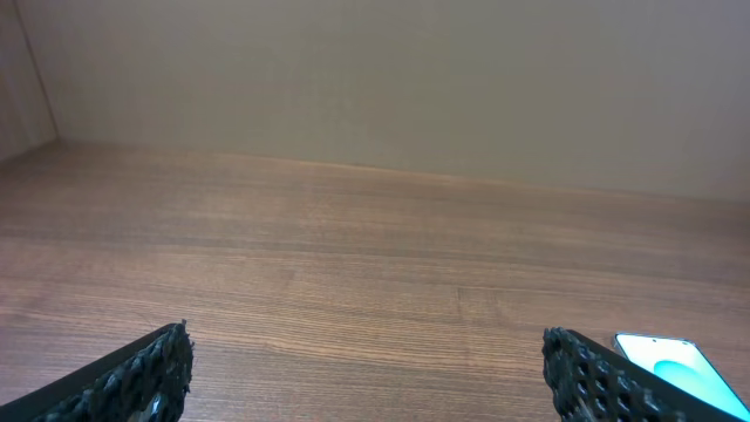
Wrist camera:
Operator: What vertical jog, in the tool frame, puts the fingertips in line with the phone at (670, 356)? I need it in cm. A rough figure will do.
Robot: 18 centimetres down
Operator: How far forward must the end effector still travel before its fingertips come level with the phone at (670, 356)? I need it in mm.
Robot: 160 millimetres
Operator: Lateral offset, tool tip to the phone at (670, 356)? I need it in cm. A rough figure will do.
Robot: 25 centimetres to the right
